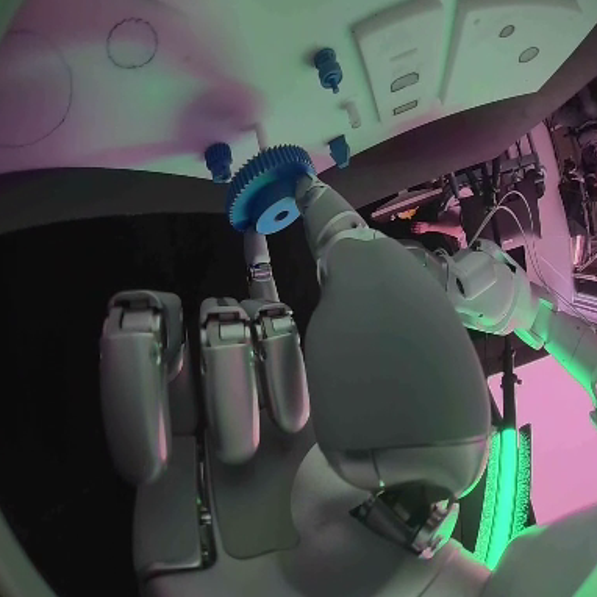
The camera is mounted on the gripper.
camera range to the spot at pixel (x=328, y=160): 23.4 cm
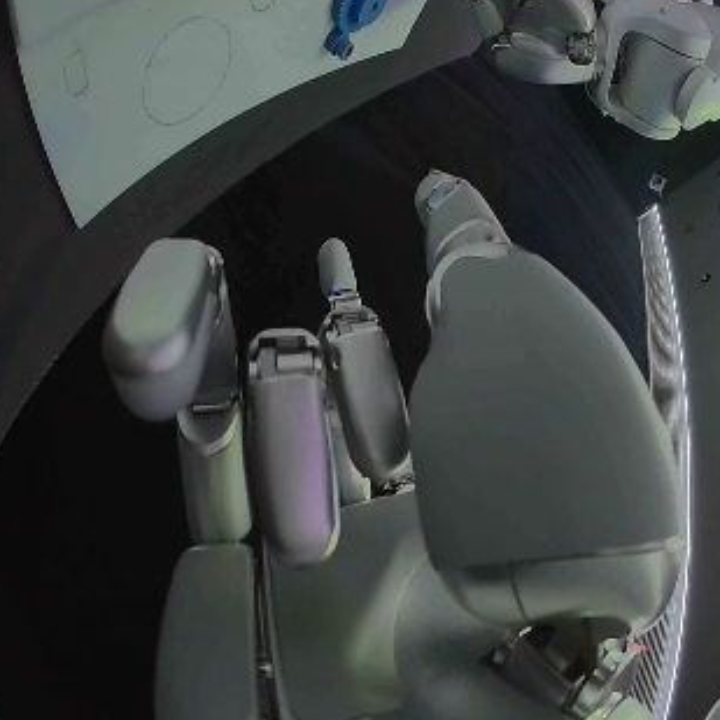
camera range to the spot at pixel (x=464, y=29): 43.8 cm
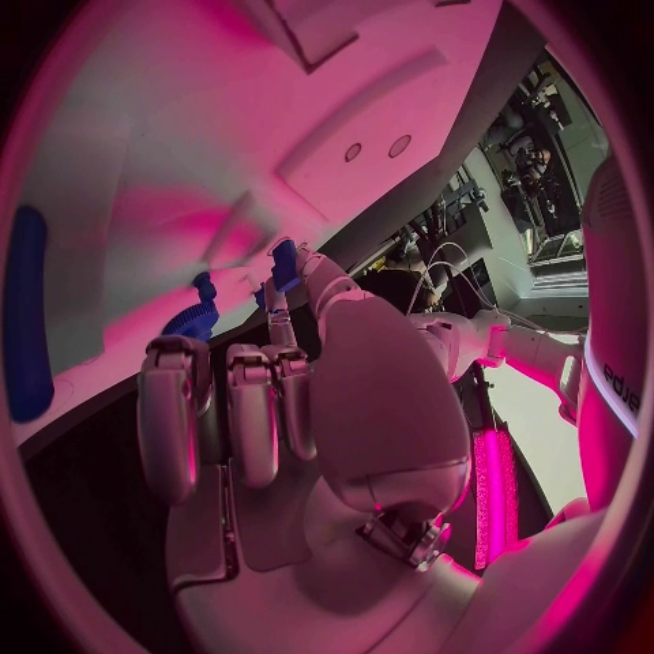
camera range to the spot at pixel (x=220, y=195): 7.3 cm
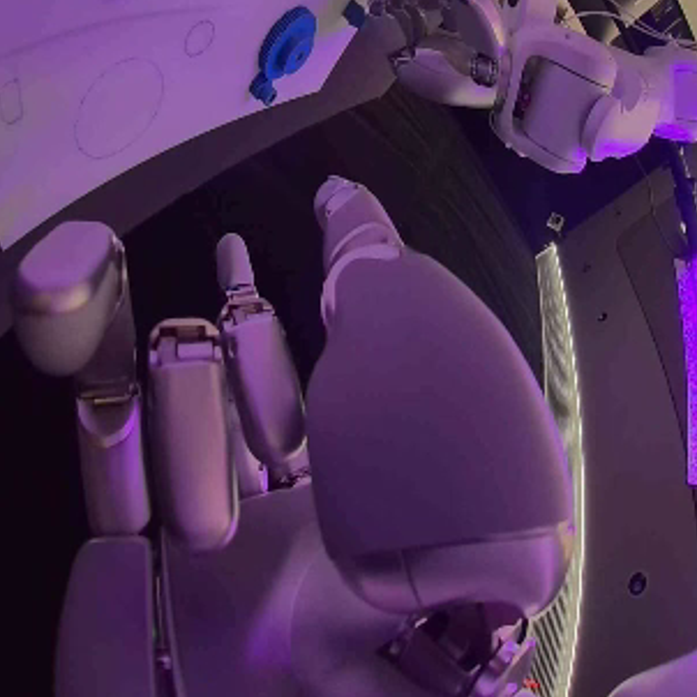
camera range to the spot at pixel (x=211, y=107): 20.7 cm
